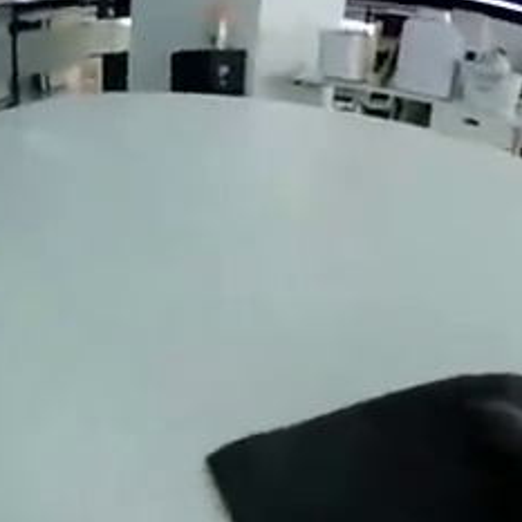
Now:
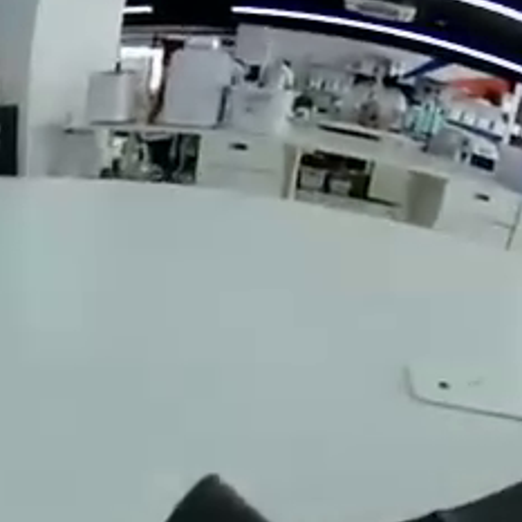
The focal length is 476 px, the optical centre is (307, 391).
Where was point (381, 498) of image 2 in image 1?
out of view
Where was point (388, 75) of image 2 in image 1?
out of view
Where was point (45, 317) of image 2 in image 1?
[359, 189]
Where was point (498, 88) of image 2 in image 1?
out of view
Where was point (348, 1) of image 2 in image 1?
out of view
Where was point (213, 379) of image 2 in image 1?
out of view
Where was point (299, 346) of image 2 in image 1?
out of view
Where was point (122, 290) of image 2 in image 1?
[427, 188]
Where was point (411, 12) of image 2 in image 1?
out of view
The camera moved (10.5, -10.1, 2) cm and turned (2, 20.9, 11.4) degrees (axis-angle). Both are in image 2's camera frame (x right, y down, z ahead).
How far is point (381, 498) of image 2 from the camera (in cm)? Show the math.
Match in image 1: out of view, so can't triangulate
Depth ~ 29.1 cm
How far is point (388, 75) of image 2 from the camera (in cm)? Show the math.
Match in image 1: out of view, so can't triangulate
Depth ~ 511.0 cm
